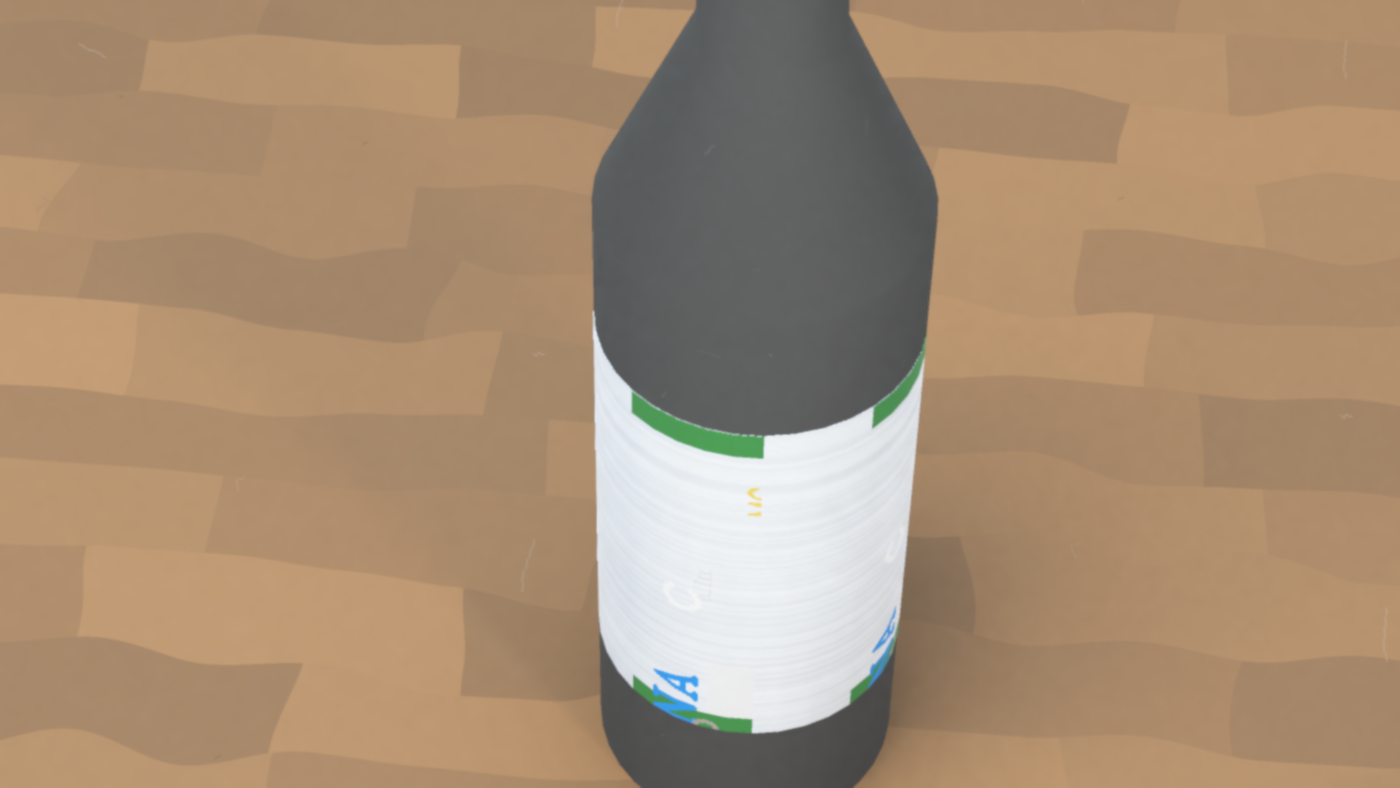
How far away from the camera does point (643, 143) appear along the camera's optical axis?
659 millimetres

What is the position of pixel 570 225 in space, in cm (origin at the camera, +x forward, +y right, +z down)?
(94.0, -3.9, -5.1)

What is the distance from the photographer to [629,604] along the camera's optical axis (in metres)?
0.75

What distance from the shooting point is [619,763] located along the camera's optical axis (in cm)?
80.7

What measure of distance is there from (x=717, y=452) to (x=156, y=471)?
0.24 m

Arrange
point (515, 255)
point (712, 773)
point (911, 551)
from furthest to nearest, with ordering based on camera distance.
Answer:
point (515, 255) → point (911, 551) → point (712, 773)

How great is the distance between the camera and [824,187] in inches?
25.47

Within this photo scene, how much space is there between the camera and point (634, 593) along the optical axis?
74.5 centimetres

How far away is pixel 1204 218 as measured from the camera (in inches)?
37.23

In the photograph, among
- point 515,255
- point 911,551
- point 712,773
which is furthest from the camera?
point 515,255

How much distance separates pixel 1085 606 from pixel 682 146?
249 mm

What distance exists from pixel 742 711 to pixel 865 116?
17.6cm

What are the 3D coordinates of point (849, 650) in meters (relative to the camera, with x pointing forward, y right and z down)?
(0.754, 0.036, 0.062)

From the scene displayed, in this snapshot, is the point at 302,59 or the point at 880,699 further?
the point at 302,59

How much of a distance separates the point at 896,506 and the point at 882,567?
1.9 cm

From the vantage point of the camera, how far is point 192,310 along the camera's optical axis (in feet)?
3.00

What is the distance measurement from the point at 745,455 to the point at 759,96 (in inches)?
3.58

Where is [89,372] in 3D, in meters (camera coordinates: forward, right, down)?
(0.897, -0.176, -0.006)

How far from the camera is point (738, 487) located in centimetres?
69.7

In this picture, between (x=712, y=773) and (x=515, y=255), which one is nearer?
(x=712, y=773)

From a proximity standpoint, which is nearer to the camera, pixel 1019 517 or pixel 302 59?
pixel 1019 517

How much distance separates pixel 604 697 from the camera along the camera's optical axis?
0.80 metres

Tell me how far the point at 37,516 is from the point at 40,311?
79mm
